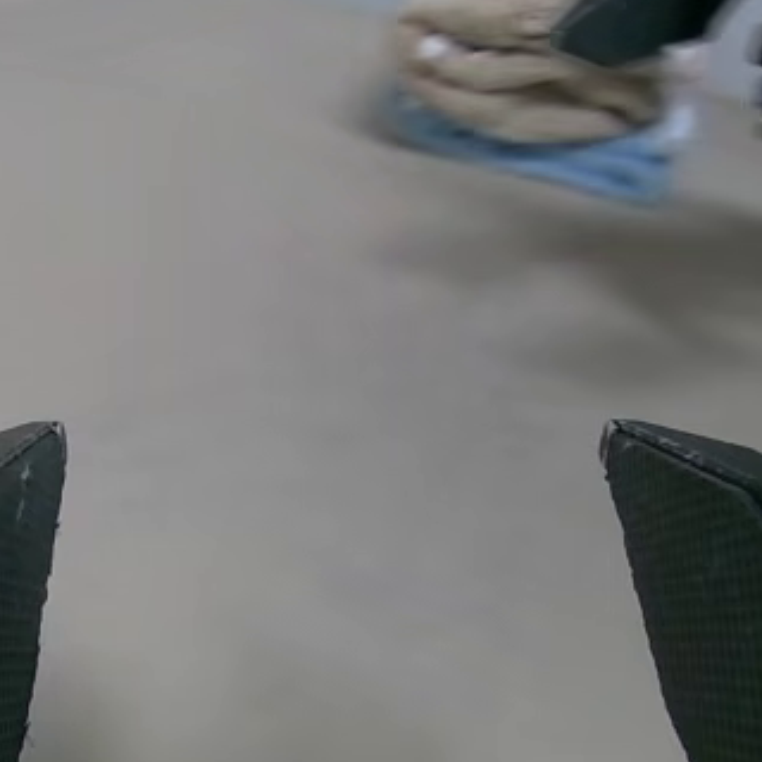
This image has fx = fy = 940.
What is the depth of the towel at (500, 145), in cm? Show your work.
Physical size ≈ 14.3 cm
Edge pixels: (399, 140), (677, 154)
Apparent size = √((677 − 399)² + (154 − 140)²) = 278 px
Depth = focal length × physical size ÷ apparent size = 940 × 14.3 ÷ 278 = 48.4 cm
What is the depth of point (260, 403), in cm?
28.0
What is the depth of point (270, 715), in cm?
18.3
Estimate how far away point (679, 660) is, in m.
0.087
